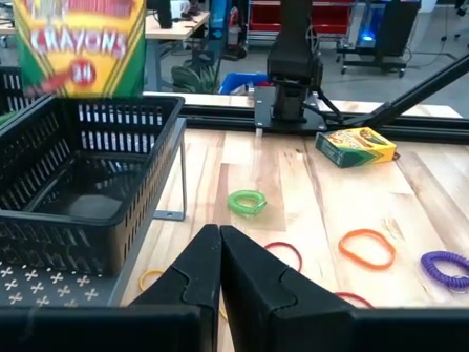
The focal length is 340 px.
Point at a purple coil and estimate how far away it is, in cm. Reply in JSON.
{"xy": [457, 282], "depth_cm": 34.3}
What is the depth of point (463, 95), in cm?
274.5
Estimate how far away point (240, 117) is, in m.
0.66
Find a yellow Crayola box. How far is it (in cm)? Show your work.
Pixel: (80, 27)
Edge pixels: (17, 44), (144, 44)
Size in the image = 144 − 17 = 127 px
Actual size ≈ 7.4 cm
Distance = focal length × actual size ÷ size in the image = 340 × 7.4 ÷ 127 = 19.8 cm
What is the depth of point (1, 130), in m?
0.23
